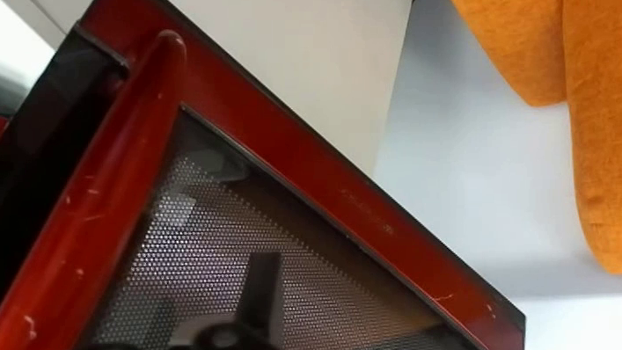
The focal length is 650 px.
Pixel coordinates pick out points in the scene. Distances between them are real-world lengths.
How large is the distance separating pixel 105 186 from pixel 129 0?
0.106m

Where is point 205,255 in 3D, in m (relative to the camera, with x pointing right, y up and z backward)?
(-0.047, -0.036, -0.290)

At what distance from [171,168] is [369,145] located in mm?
502

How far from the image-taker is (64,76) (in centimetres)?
26.5

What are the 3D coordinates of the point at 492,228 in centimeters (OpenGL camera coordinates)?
(29.3, -8.6, -102.6)

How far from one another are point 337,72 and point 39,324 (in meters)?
0.570

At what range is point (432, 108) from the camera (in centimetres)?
113.4

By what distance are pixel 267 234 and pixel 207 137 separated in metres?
0.057

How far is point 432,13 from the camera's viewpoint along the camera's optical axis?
116.2 centimetres

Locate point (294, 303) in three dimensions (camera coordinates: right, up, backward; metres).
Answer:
(-0.008, -0.066, -0.327)

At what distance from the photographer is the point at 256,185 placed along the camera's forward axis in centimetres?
31.5

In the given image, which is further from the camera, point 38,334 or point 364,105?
point 364,105

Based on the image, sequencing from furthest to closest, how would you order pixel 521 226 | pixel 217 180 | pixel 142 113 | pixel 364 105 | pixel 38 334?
pixel 521 226 → pixel 364 105 → pixel 217 180 → pixel 142 113 → pixel 38 334

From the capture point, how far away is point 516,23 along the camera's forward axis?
90.7 centimetres

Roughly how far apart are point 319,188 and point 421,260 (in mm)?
88

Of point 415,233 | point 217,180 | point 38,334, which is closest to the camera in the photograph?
point 38,334

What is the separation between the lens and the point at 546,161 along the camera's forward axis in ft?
3.257

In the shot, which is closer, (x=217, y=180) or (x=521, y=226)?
(x=217, y=180)

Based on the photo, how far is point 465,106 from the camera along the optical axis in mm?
1096

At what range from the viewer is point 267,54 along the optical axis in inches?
24.10

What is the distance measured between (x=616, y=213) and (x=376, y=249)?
551 mm

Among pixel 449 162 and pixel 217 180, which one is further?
pixel 449 162

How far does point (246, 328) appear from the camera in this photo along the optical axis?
120mm
